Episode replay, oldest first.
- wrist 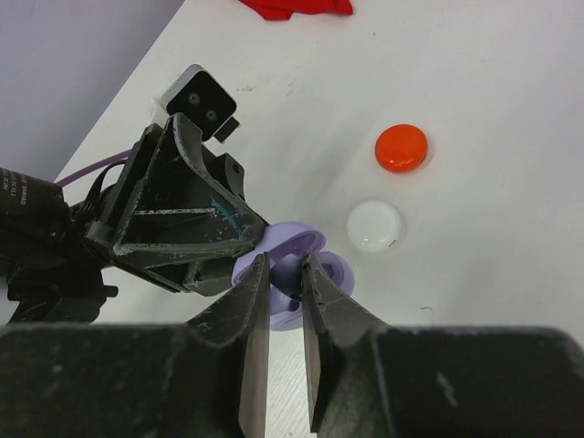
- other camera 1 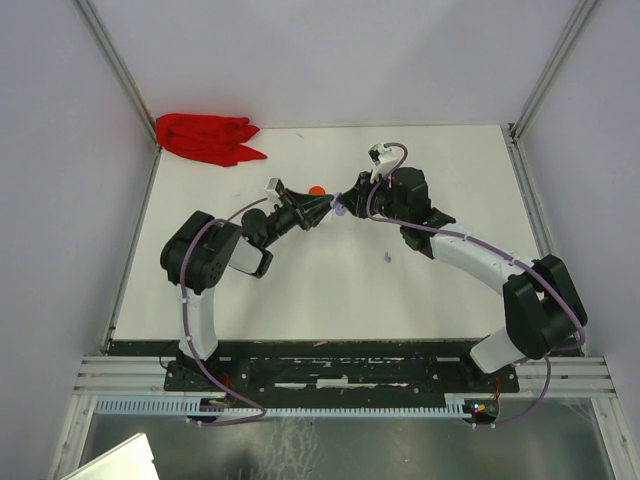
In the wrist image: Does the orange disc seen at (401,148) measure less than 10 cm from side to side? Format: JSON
{"estimate": true}
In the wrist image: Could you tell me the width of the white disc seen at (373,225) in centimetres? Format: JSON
{"estimate_cm": 5}
